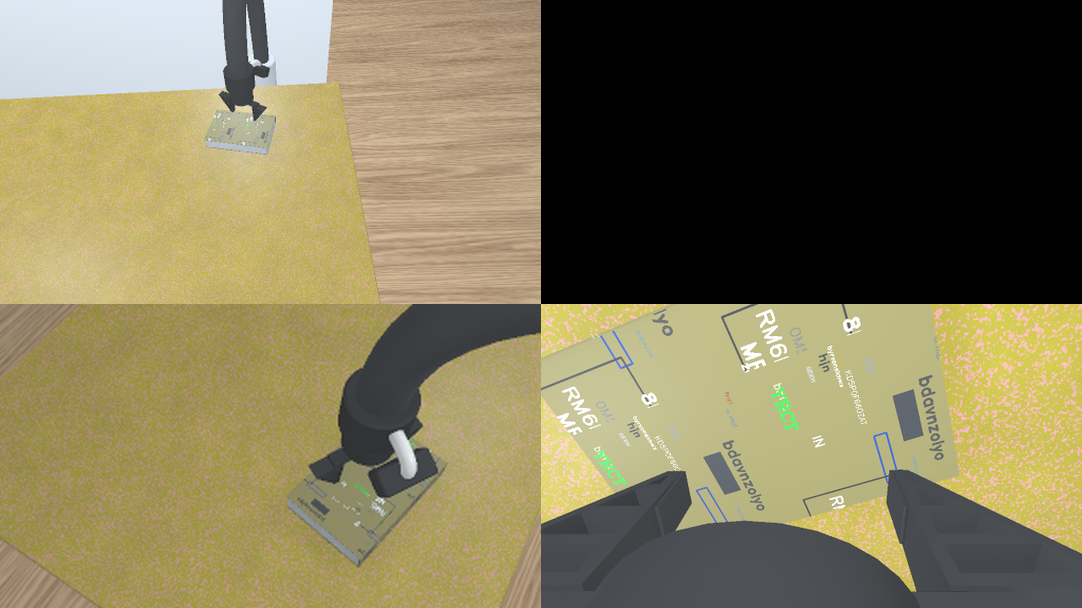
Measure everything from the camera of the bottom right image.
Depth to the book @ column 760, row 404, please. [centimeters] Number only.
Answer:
15
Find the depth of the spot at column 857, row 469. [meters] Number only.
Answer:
0.17
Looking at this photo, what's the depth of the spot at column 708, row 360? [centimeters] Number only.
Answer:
14
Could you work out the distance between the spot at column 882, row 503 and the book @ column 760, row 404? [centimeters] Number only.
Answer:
11
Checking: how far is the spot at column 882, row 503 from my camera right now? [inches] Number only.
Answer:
8
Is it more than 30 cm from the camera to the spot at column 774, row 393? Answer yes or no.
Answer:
No
